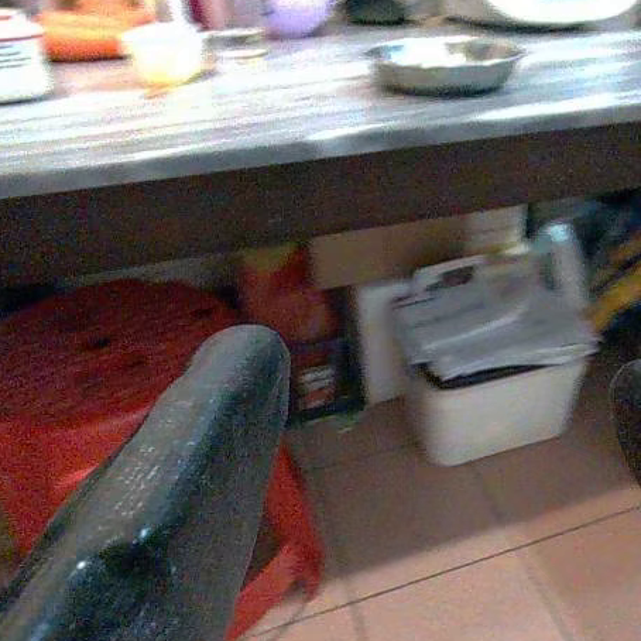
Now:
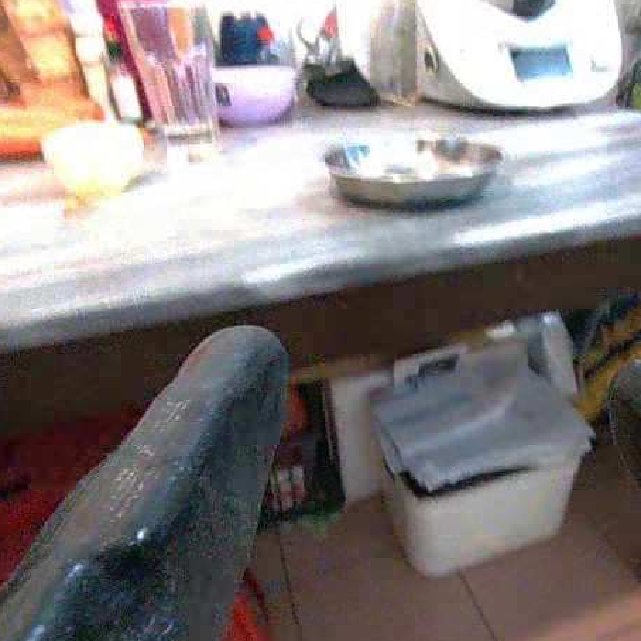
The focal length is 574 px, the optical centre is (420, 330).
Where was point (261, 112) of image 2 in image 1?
[302, 25]
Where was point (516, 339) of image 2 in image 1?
[530, 257]
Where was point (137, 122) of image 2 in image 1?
hidden
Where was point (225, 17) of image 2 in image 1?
out of view
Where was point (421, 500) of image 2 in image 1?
[437, 391]
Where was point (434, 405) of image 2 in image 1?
[452, 311]
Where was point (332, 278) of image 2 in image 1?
[376, 140]
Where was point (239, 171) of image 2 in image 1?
[286, 70]
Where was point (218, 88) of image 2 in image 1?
[263, 2]
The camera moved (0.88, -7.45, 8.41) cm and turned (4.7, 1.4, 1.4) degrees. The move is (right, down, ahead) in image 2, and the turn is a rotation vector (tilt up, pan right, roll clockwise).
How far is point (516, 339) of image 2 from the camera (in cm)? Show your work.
Match in image 1: (530, 257)
Lens distortion: small
Without the rotation = (530, 257) rotated by (-4.7, -1.4, -1.4) degrees = (514, 302)
Shift in y = 302 - 339 = -37 px
Pixels from centre = 302 - 330 = -28 px
Depth = (focal length * move down - pixels from centre * move ahead) / shift = (574 * (-7.45) - (-28) * 8.41) / (-37) = (-4276.3 - (-235.48)) / (-37) = -4040.82 / (-37) = 109.2 cm
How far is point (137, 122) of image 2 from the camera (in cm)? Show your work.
Match in image 1: hidden, so can't triangulate
Depth by eye: about 76.1 cm
